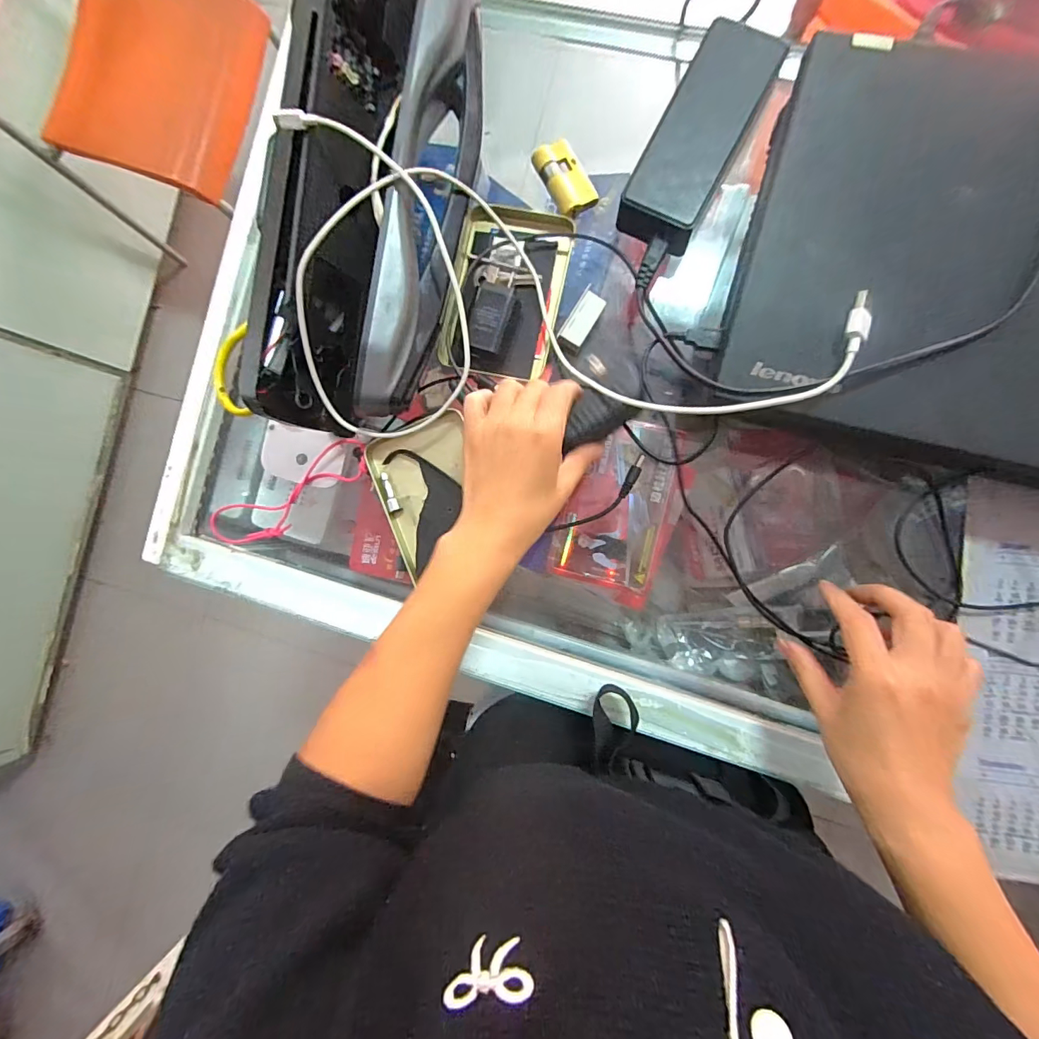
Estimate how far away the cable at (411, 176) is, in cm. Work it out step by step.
Opposite edges: (274, 123), (872, 319)
True size ≈ 43.9 cm
Apparent size = √((872 - 274)² + (319 - 123)²) = 629 px
Focal length ≈ 470 px
Depth = focal length · true size / apparent size = 470 · 43.9 / 629 = 32.8 cm
